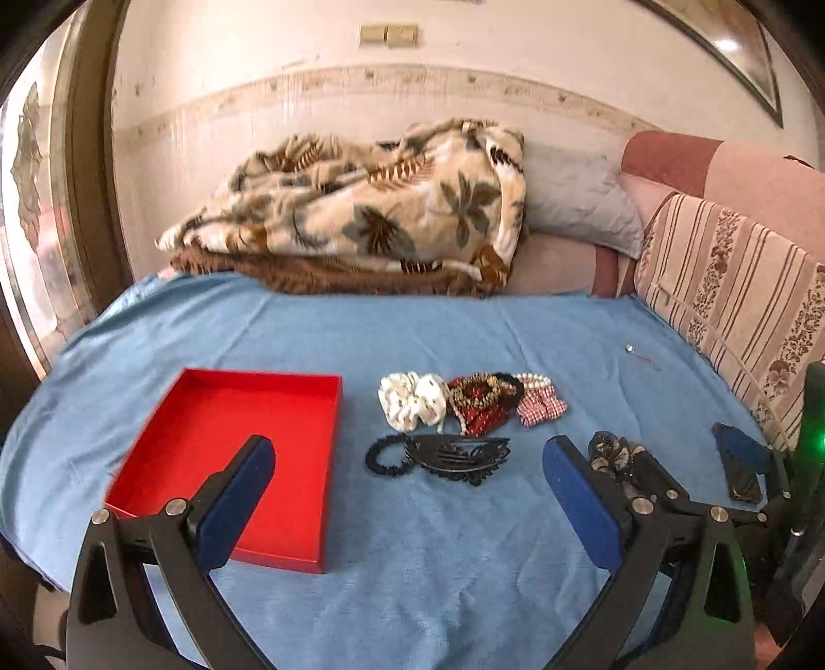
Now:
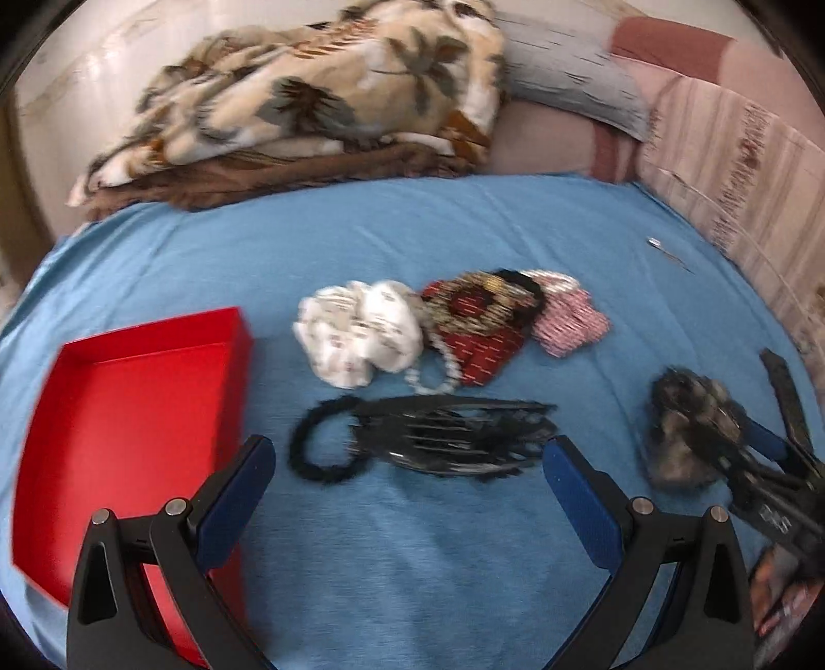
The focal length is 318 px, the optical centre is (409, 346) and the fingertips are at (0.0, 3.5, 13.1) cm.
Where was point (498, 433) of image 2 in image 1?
[482, 456]
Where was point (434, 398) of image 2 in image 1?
[451, 437]
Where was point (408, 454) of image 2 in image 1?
[434, 462]
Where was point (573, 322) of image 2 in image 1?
[541, 406]
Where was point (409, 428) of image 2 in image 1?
[436, 449]
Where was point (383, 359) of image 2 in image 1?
[425, 416]
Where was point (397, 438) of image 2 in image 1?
[429, 454]
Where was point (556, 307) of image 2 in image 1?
[531, 397]
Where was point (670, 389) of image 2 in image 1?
[596, 445]
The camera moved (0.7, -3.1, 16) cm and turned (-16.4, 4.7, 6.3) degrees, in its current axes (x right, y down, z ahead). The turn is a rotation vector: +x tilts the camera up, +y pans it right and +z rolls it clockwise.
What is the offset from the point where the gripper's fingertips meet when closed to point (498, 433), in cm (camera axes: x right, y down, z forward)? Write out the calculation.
Match in image 1: (482, 456)
Lens distortion: too large to triangulate
Depth ≈ 15.4 cm
Right of the camera ≈ 4.5 cm
Down from the camera ≈ 4.4 cm
Offset = (right, down, depth) − fingertips = (4.5, 4.4, 15.4) − (0.0, 3.5, 13.1) = (4.5, 0.9, 2.3) cm
Between the fingers? no
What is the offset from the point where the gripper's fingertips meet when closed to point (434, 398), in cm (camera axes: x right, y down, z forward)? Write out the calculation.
Match in image 1: (451, 437)
Lens distortion: too large to triangulate
Depth ≈ 16.5 cm
Right of the camera = (x − centre x) × depth ÷ focal length = (434 − 409) × 16.5 ÷ 318 = 1.3 cm
Down from the camera = (y − centre y) × depth ÷ focal length = (398 − 346) × 16.5 ÷ 318 = 2.7 cm
Offset = (right, down, depth) − fingertips = (1.3, 2.7, 16.5) − (0.0, 3.5, 13.1) = (1.3, -0.8, 3.4) cm
Between the fingers? no
